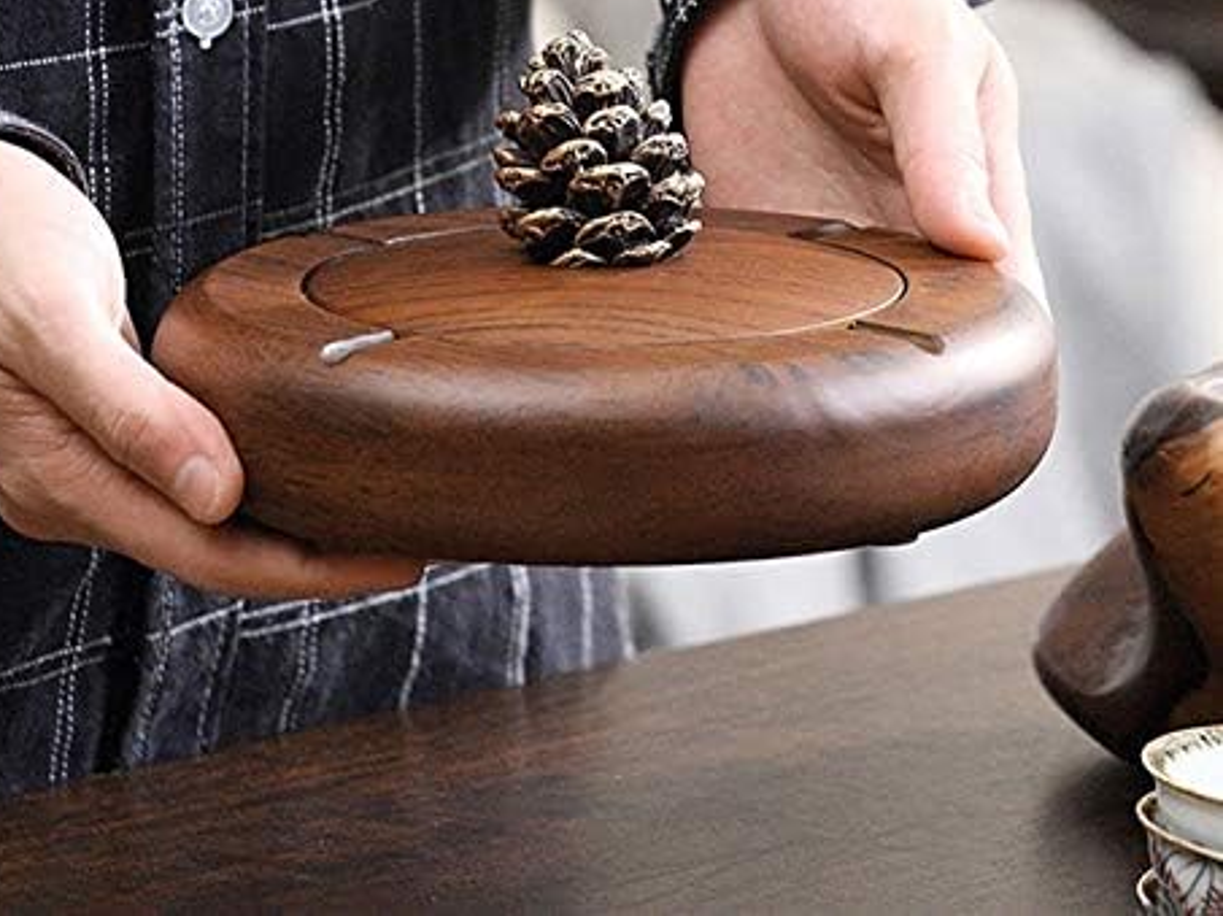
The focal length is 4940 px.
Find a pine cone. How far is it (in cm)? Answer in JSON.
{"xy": [595, 163], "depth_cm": 125.8}
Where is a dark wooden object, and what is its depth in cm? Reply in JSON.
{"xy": [616, 393], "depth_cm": 114.4}
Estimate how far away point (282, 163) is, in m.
1.46
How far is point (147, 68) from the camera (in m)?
1.41
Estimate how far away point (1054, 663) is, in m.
1.33
